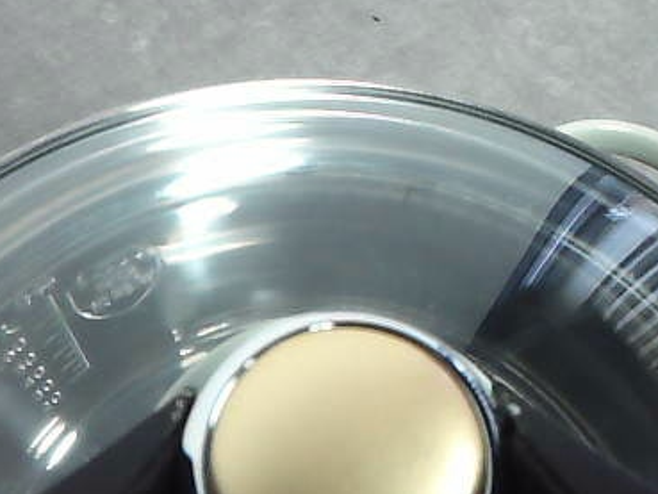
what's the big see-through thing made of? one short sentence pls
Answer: It looks like clear glass.
The surface at column 350, row 402 is how far from the camera (centimetres)? Number only.
Answer: 10.4
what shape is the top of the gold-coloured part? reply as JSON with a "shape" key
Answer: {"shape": "round"}
Range to the knob at column 352, row 462 (centimetres)? Number only.
Answer: 10.1
What's the depth of the surface at column 175, row 38 in this frame (centimetres)? Number only.
Answer: 42.2
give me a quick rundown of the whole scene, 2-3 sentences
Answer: A close-up of a transparent, shiny lid fills most of the view, with a gold-toned knob at the bottom centre. There are bright glare spots and some raised markings on the left, and a dark blue and white striped pattern on the right. A plain grey surface shows along the top, and part of a pale greenish curved item is at the right edge.
